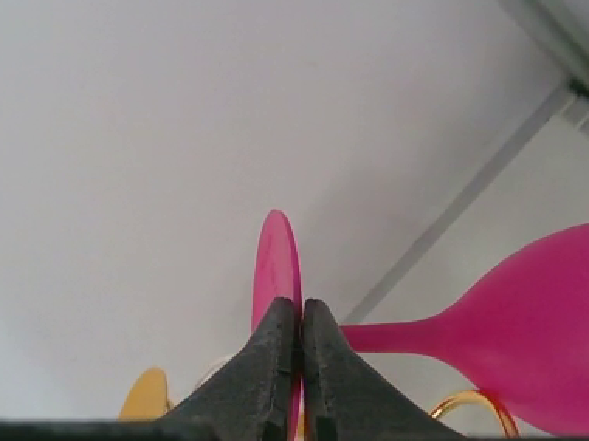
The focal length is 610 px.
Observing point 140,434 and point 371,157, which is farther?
point 371,157

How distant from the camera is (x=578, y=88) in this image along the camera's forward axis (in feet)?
1.956

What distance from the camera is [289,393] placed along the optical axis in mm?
88

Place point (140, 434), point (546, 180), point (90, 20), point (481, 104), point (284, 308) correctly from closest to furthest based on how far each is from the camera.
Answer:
1. point (140, 434)
2. point (284, 308)
3. point (90, 20)
4. point (546, 180)
5. point (481, 104)

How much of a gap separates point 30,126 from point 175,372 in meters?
0.322

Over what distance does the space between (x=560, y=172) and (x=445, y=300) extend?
0.158 metres

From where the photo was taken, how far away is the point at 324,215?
0.620 metres

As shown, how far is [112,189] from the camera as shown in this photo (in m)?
0.544

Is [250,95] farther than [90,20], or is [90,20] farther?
[250,95]

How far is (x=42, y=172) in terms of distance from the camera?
518mm

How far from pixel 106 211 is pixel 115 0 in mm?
186

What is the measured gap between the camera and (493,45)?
1.858 feet

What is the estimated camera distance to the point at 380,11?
20.51 inches

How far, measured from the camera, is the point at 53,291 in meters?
0.585

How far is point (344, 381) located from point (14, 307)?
56.6 cm

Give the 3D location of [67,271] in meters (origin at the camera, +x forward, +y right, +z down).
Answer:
(0.576, -0.215, 0.049)

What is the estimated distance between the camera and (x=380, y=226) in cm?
64.6

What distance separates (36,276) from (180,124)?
202 mm

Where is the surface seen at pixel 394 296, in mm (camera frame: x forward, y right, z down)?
(639, 106, 81)

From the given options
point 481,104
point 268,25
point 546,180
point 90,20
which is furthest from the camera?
point 481,104

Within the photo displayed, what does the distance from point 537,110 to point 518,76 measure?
0.044 metres

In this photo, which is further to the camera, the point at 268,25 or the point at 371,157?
the point at 371,157

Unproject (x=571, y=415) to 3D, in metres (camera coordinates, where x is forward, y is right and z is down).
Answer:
(0.171, 0.080, 0.057)
